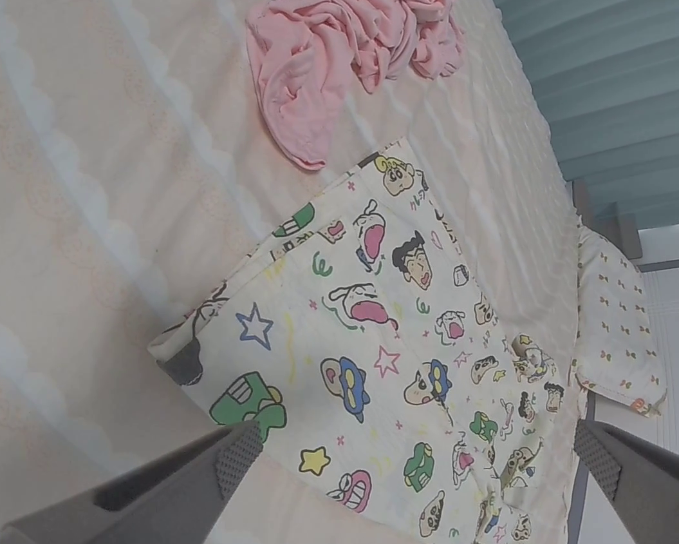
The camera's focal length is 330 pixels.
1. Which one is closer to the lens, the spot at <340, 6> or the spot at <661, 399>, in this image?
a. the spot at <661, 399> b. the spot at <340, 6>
b
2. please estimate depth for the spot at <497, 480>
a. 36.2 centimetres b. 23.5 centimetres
a
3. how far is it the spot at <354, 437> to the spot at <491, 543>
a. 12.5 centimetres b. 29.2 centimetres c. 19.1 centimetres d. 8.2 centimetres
b
